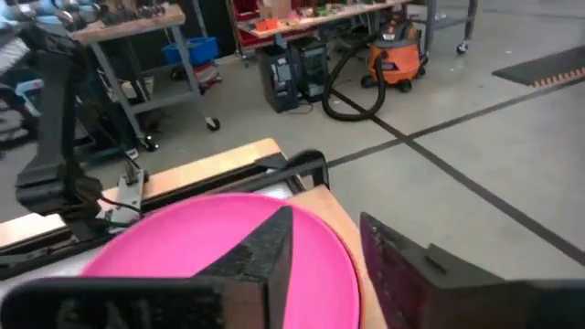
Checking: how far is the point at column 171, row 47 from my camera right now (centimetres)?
Roughly 308.3 cm.
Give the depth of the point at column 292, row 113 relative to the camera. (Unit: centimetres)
Its depth is about 267.2 cm.
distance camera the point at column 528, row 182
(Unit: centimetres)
The depth is 158.2 cm.
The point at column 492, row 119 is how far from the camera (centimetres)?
The point at column 492, row 119 sits about 211.4 cm away.
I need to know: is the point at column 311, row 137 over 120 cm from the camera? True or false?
true
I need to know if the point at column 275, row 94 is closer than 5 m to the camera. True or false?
true
